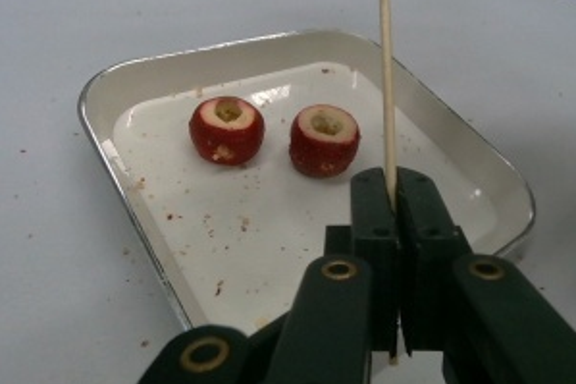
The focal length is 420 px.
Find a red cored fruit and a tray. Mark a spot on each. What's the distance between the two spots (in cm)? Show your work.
Red cored fruit: at (226, 124), depth: about 16.3 cm
Tray: at (230, 222), depth: about 15.5 cm
Gap across the image: about 3.8 cm
Depth gap = 16.3 - 15.5 = 0.8 cm
Distance = sqrt(gap across the image^2 + depth gap^2) = sqrt(3.8^2 + 0.8^2) = 3.9 cm
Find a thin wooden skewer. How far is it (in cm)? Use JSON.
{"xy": [392, 180], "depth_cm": 9.2}
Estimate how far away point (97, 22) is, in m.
0.22
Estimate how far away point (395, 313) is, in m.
0.08
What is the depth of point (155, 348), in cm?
12.4
